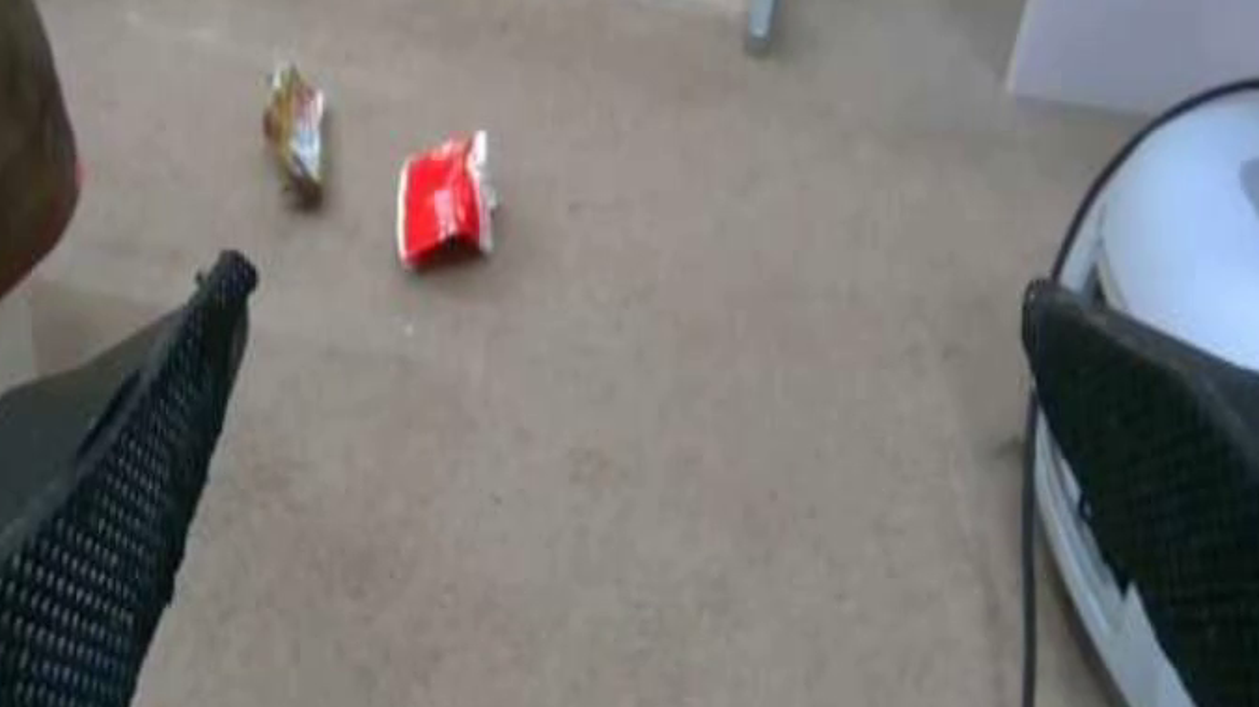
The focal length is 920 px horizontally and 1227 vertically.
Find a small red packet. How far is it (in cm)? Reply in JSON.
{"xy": [448, 196], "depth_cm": 87.3}
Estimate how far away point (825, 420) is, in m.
0.774
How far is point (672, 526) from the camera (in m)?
0.665
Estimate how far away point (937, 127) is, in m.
1.247
